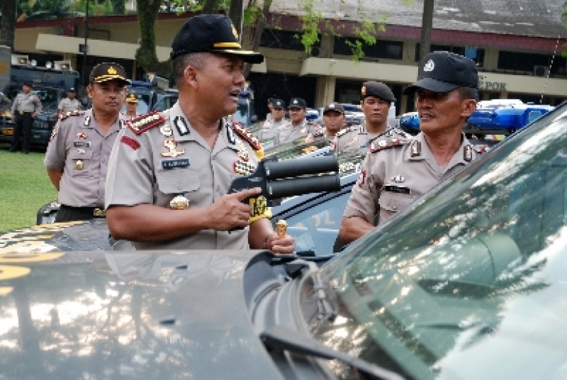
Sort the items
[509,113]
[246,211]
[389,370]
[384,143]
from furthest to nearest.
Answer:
[509,113] > [384,143] > [246,211] > [389,370]

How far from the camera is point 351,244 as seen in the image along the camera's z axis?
2674 millimetres

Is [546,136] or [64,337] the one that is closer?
[64,337]

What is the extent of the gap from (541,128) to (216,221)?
1.26m

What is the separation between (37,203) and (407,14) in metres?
25.0

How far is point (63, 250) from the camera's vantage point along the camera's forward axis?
16.0 ft

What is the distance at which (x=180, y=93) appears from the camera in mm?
3803

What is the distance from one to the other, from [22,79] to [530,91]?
1852 cm

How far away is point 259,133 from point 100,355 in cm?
1619

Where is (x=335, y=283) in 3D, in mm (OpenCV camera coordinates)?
(116, 210, 2299)

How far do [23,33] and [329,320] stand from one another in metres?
39.8

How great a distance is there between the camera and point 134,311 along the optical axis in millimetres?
1928

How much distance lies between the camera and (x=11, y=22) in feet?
92.6

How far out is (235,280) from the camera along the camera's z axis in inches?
87.4

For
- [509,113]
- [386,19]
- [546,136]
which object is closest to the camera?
[546,136]

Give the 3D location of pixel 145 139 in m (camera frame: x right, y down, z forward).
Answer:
(-0.49, -0.18, 3.62)

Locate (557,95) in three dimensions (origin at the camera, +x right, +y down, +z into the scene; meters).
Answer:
(9.02, -3.11, 33.62)

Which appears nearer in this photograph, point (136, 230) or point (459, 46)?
point (136, 230)

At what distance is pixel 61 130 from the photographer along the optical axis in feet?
23.7

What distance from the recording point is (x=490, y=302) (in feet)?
6.08

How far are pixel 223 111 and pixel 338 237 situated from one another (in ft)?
4.45

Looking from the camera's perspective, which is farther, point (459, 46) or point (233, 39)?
point (459, 46)

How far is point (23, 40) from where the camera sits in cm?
4009
